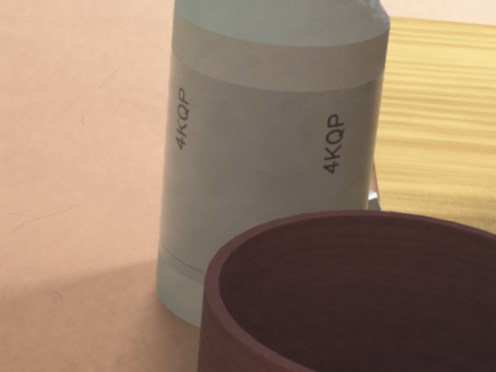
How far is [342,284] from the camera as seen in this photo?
0.370 m

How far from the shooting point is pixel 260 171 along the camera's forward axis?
0.440 meters

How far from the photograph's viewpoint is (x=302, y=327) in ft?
1.219

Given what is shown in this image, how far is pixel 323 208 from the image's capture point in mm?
450

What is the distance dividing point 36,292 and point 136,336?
4.1 centimetres

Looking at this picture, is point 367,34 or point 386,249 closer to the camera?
point 386,249

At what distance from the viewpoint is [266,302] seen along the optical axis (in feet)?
1.185

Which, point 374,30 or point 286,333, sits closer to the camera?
point 286,333

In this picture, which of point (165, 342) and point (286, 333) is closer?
point (286, 333)

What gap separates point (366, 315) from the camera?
0.375 metres

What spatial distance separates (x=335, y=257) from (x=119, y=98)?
0.945ft

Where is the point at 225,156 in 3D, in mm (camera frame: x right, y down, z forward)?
(-7, -9, 441)

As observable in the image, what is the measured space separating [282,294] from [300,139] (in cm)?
8.3

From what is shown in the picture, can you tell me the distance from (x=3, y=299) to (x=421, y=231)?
16.2cm

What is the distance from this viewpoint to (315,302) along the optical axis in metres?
0.370

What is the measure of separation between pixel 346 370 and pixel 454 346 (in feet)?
0.093

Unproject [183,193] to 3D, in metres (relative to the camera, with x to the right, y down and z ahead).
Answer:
(-0.020, 0.002, 0.456)

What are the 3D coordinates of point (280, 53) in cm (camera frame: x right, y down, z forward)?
(0.9, -3.7, 42.5)

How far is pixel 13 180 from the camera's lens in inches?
21.83

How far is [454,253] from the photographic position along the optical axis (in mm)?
364

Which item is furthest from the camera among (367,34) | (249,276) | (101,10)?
(101,10)

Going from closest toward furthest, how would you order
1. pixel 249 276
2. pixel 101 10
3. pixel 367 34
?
pixel 249 276 → pixel 367 34 → pixel 101 10

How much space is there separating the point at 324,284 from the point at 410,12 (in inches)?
17.28
